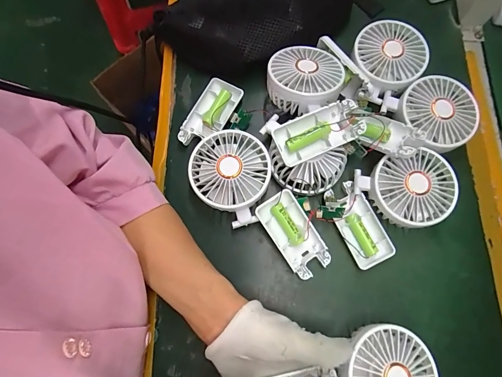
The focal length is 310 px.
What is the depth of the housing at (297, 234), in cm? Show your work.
Opposite edges: (263, 202), (312, 275)
Actual span ~ 9.7 cm
Span in the image = sqrt((312 - 263)**2 + (275 - 202)**2) = 88 px
Distance = focal length * actual span / span in the image = 310 * 9.7 / 88 = 34.2 cm
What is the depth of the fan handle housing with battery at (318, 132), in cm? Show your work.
Opposite edges: (280, 155), (364, 119)
Actual span ~ 9.7 cm
Span in the image = sqrt((364 - 280)**2 + (155 - 119)**2) = 91 px
Distance = focal length * actual span / span in the image = 310 * 9.7 / 91 = 33.0 cm
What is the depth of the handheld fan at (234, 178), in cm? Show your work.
Opposite edges: (234, 129), (234, 228)
Actual span ~ 11.2 cm
Span in the image = 228 - 129 = 99 px
Distance = focal length * actual span / span in the image = 310 * 11.2 / 99 = 35.1 cm
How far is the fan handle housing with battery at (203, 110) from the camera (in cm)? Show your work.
Opposite edges: (227, 82), (186, 145)
Actual span ~ 9.4 cm
Span in the image = sqrt((227 - 186)**2 + (145 - 82)**2) = 75 px
Distance = focal length * actual span / span in the image = 310 * 9.4 / 75 = 38.9 cm
